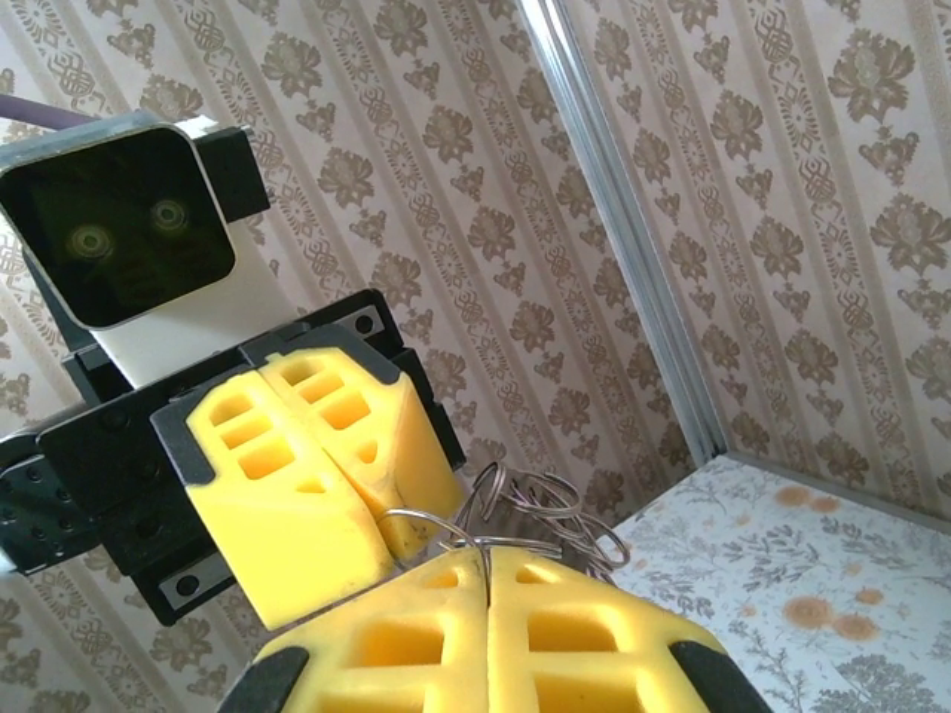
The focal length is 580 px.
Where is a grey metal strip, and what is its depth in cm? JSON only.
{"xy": [688, 385], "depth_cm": 85.5}
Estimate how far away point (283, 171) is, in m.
0.67
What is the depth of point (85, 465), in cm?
14.3
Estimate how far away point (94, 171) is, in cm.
12.7
